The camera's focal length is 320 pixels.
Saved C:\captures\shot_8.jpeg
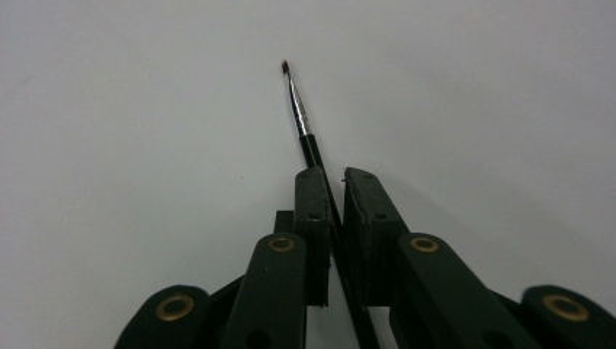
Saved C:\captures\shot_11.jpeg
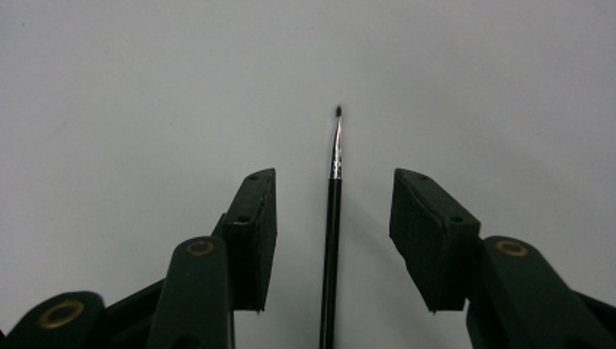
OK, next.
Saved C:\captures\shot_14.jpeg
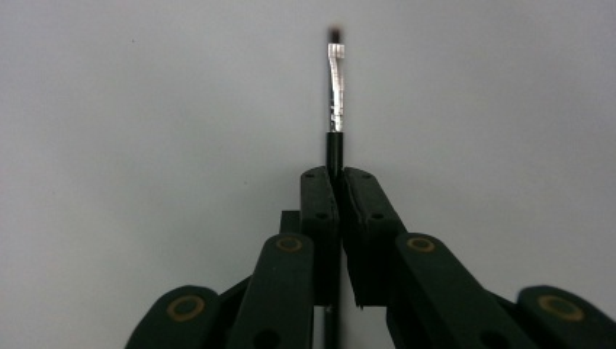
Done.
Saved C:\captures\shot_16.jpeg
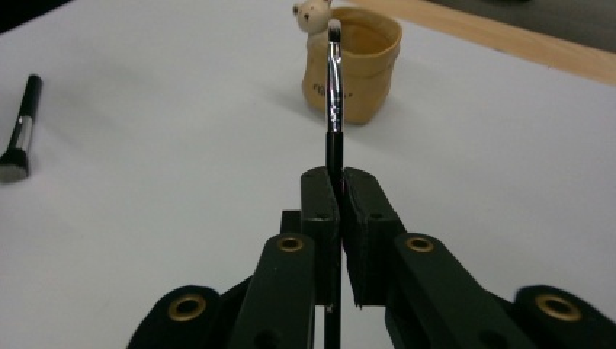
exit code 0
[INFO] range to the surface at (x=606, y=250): 9 in
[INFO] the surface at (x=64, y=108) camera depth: 13 in
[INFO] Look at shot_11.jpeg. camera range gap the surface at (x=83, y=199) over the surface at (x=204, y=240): 3 in
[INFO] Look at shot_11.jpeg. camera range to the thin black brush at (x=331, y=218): 6 in
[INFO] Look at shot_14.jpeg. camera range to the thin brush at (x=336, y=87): 4 in
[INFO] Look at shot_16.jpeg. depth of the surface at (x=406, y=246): 3 in
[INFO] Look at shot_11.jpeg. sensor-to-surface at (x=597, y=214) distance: 6 in
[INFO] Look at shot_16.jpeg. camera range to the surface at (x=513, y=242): 9 in
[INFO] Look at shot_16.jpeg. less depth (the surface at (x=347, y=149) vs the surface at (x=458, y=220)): the surface at (x=458, y=220)
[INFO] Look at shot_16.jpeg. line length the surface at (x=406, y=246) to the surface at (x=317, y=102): 10 in
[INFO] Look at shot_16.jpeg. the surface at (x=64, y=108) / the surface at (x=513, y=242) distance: 17 in
